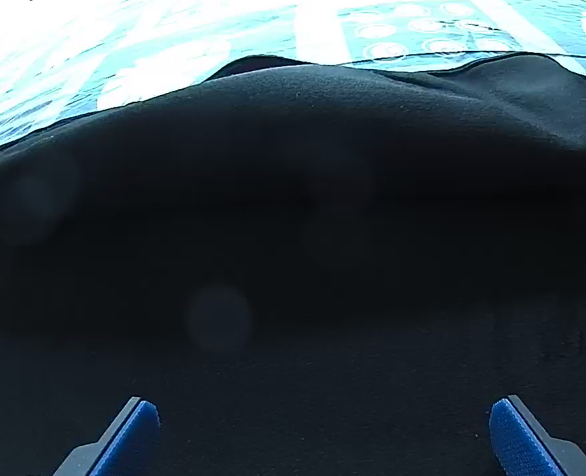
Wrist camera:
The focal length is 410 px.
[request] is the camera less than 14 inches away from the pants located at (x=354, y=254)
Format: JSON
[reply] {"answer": true}
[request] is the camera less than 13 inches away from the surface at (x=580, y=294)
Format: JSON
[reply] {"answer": true}
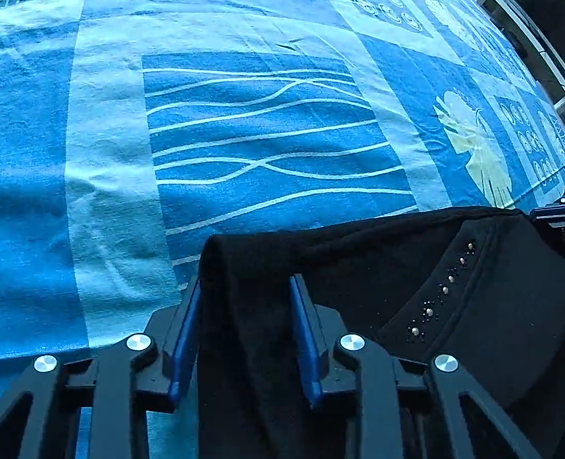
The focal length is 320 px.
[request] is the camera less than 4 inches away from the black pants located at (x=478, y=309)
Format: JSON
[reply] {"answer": false}
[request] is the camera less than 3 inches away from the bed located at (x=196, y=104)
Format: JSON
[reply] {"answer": false}
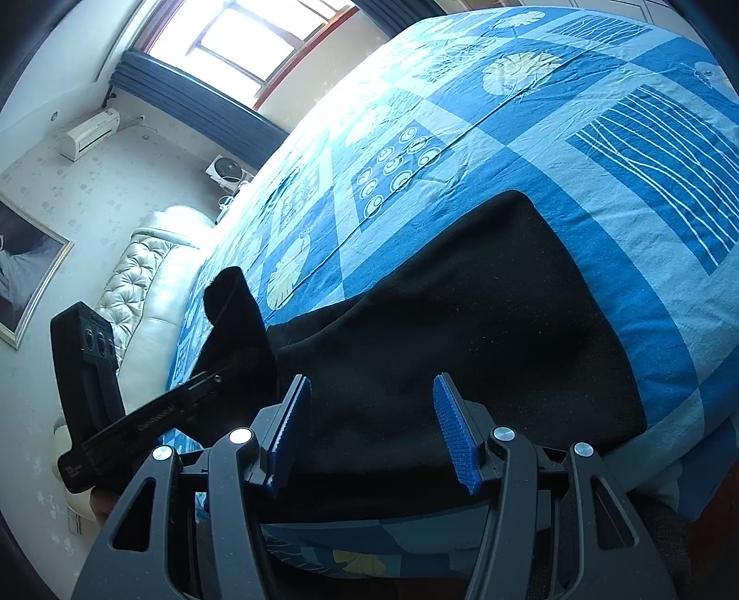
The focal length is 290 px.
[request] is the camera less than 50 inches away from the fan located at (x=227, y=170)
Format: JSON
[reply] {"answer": false}
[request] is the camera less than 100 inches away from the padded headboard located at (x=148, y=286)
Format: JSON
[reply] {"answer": true}
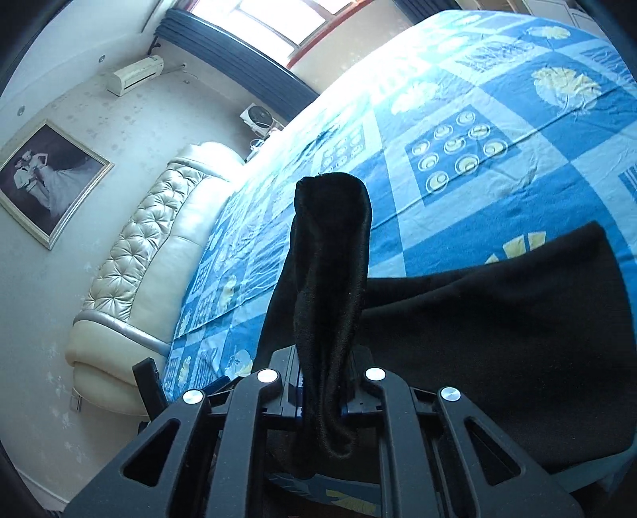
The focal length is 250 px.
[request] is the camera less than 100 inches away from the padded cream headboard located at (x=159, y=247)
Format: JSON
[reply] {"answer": true}
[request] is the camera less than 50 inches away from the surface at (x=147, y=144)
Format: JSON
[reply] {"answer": false}
